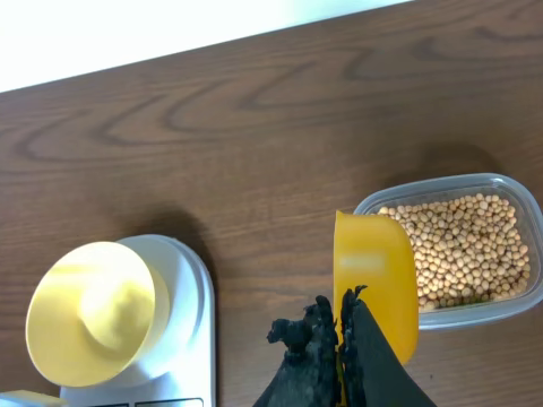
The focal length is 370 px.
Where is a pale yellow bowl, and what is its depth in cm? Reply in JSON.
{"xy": [97, 315], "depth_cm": 35.3}
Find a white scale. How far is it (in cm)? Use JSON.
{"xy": [167, 380], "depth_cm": 34.3}
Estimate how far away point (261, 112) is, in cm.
45.2
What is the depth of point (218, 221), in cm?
41.2
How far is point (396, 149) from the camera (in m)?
0.413
